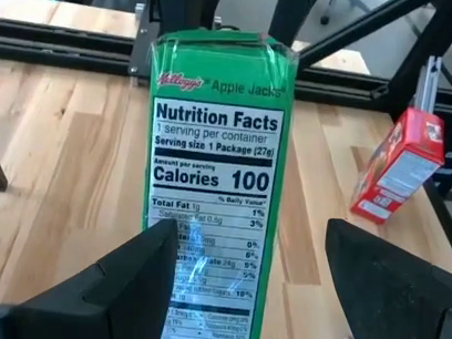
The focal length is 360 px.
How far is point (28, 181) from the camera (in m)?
0.390
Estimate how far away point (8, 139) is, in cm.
42.1
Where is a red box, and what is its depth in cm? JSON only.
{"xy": [407, 157], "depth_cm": 36.4}
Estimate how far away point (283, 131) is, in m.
0.100
